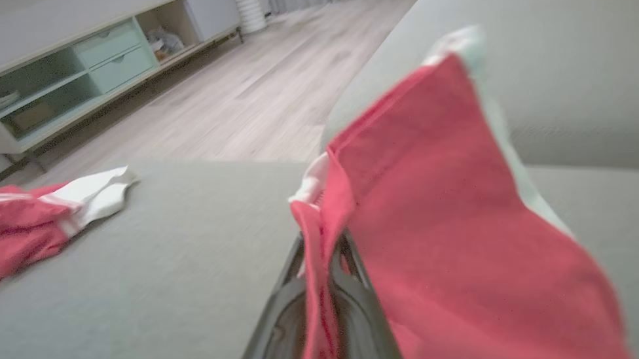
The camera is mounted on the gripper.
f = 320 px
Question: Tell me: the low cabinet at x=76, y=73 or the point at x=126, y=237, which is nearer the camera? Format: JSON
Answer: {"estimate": "point at x=126, y=237"}

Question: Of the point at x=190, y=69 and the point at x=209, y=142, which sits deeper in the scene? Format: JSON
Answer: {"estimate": "point at x=190, y=69"}

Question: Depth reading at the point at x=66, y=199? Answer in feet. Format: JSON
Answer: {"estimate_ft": 1.2}

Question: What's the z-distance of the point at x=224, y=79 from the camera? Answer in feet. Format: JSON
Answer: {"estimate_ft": 7.2}

